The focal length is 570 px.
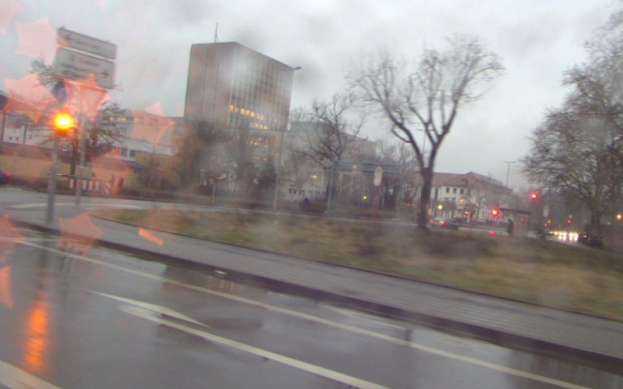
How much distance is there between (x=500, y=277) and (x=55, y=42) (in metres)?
13.3

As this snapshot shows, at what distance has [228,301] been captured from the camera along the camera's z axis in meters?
8.78

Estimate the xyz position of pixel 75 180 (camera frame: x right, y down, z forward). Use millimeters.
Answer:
(-14489, -814, 36908)

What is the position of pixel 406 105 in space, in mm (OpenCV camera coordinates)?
(5052, -4521, 30190)

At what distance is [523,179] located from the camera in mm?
56155

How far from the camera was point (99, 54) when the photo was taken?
684 inches

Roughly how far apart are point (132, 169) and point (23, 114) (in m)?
3.14

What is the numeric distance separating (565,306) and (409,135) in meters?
20.5

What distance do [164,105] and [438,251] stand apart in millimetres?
9300

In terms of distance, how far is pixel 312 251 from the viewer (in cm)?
1499

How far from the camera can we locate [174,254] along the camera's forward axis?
12.8 metres

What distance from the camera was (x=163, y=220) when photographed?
1948 cm

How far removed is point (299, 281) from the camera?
10835 mm

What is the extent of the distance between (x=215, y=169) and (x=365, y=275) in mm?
52052

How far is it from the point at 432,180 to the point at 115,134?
17.7m

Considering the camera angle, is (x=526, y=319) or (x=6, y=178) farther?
(x=6, y=178)

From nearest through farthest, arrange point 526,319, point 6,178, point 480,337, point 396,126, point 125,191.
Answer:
1. point 480,337
2. point 526,319
3. point 6,178
4. point 125,191
5. point 396,126

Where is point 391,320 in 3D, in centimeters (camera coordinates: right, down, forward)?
(125, 190, 881)

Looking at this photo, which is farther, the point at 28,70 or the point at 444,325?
the point at 28,70

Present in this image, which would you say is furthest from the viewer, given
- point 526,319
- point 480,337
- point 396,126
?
point 396,126

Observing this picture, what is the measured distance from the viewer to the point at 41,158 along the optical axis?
16.9 metres

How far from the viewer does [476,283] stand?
1231cm

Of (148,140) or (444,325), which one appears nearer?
(444,325)
